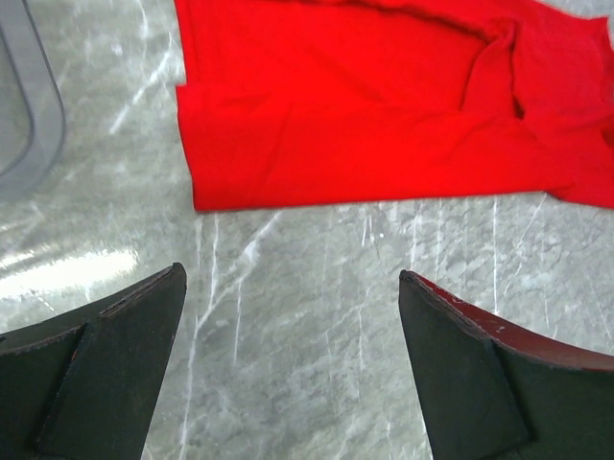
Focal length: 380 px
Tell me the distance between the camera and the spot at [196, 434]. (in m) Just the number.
0.249

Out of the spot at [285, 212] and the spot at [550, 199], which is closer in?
spot at [285, 212]

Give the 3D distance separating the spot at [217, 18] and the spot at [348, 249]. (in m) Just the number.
0.221

